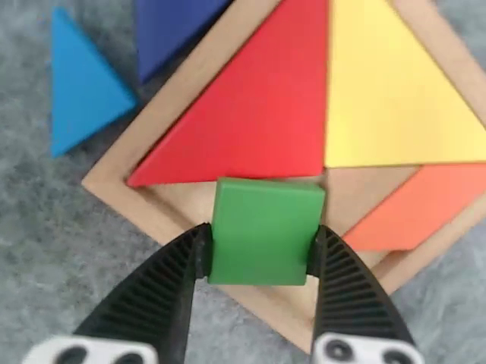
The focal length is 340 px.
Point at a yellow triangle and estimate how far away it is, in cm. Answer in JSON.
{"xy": [387, 99], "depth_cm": 12.2}
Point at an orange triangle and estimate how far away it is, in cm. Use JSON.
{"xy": [421, 208], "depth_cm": 13.8}
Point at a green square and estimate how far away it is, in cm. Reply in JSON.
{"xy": [265, 231], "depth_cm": 12.3}
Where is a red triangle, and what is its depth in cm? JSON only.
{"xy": [250, 114], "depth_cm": 11.8}
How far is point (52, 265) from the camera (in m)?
0.14
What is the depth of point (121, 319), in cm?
8.3
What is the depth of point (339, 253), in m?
0.11
